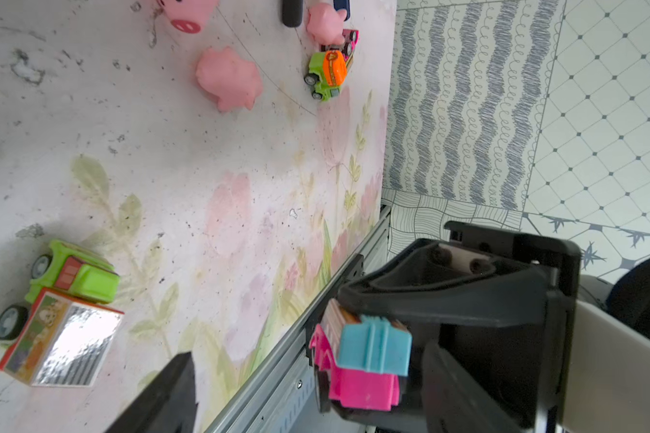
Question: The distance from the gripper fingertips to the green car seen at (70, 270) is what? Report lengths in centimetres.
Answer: around 11.4 cm

